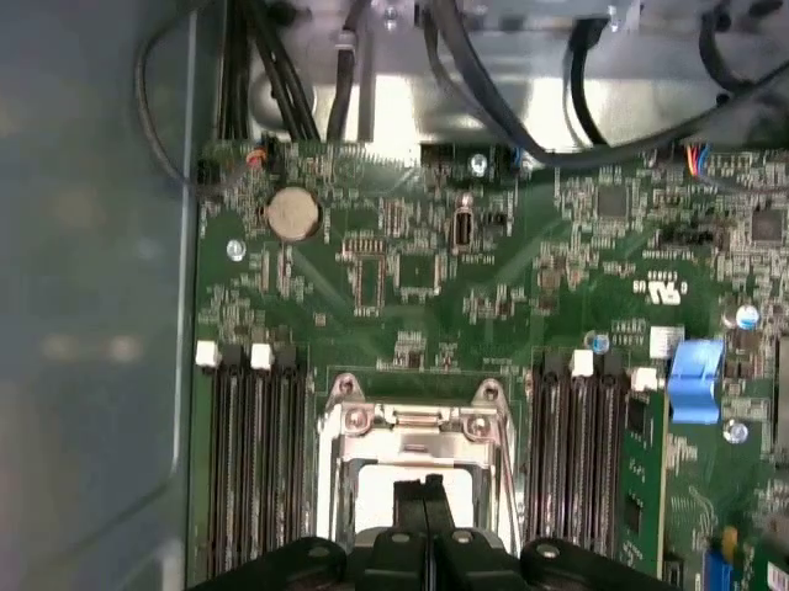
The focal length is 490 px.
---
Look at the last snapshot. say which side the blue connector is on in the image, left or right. right
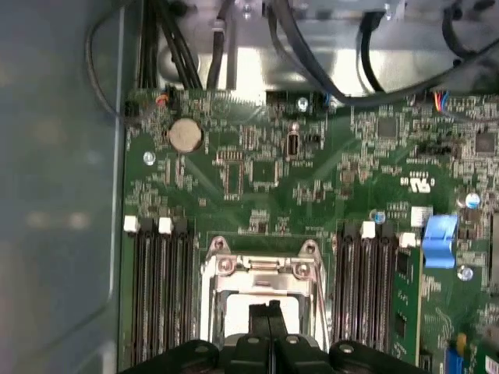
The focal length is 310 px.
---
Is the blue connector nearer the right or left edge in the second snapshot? right
